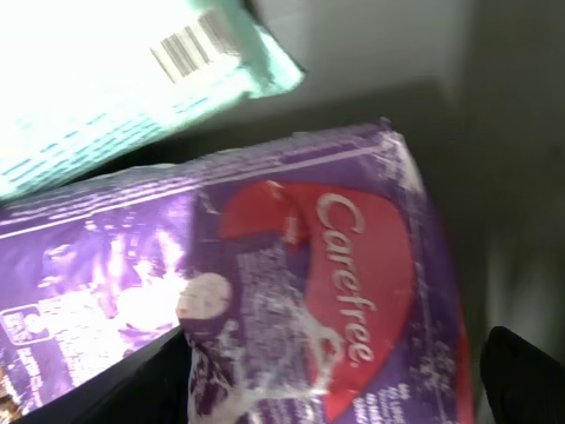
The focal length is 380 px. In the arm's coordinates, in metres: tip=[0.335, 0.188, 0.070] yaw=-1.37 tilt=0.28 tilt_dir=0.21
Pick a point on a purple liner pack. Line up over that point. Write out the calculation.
Purple liner pack: pixel (265, 245)
Going straight down, the gripper lands at: (333, 348)
Gap right in the picture: about -0.016 m
Gap up in the picture: about 0.027 m
Picture right, in the arm's axes = (cos(yaw), sin(yaw)) = (cos(-1.37), sin(-1.37)) = (0.199, -0.980)
Picture up, in the arm's axes = (-sin(yaw), cos(yaw)) = (0.980, 0.199)
Move = gap right * picture right + gap up * picture up = -0.016 * (0.199, -0.980) + 0.027 * (0.980, 0.199) = (0.023, 0.021) m
New position = tip + move = (0.335, 0.188) + (0.023, 0.021) = (0.358, 0.209) m
Length of the move = sqrt(0.023^2 + 0.021^2) = 0.031 m
Already lined up (within 0.02 m)? 0.031 >= 0.02, so no
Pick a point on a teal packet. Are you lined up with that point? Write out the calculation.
Teal packet: pixel (92, 74)
Going straight down, the gripper lands at: (333, 348)
Gap right in the picture: about -0.065 m
Gap up in the picture: about 0.068 m
Picture right, in the arm's axes = (cos(yaw), sin(yaw)) = (cos(-1.37), sin(-1.37)) = (0.199, -0.980)
Picture up, in the arm's axes = (-sin(yaw), cos(yaw)) = (0.980, 0.199)
Move = gap right * picture right + gap up * picture up = -0.065 * (0.199, -0.980) + 0.068 * (0.980, 0.199) = (0.054, 0.077) m
New position = tip + move = (0.335, 0.188) + (0.054, 0.077) = (0.389, 0.265) m
Length of the move = sqrt(0.054^2 + 0.077^2) = 0.094 m
Lined up (within 0.02 m)? 0.094 >= 0.02, so no
